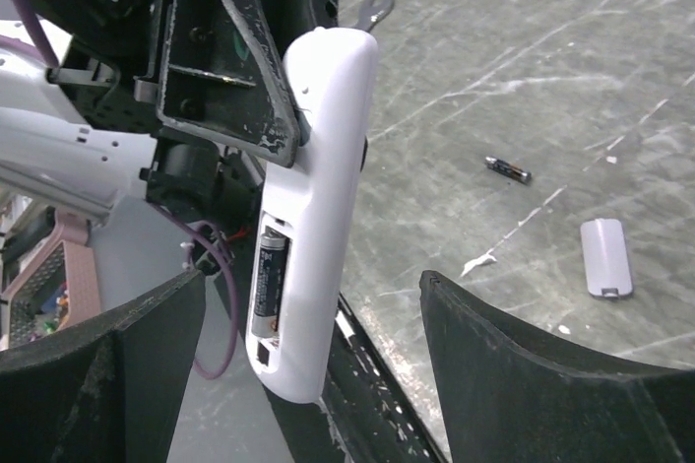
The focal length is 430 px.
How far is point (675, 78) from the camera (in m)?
0.34
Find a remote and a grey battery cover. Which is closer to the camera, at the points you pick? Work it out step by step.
Remote: at (325, 158), depth: about 14.4 cm
Grey battery cover: at (606, 257), depth: about 31.4 cm
Comparison: 14.4 < 31.4
Answer: remote
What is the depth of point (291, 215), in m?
0.15
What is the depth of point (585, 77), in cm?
37.6
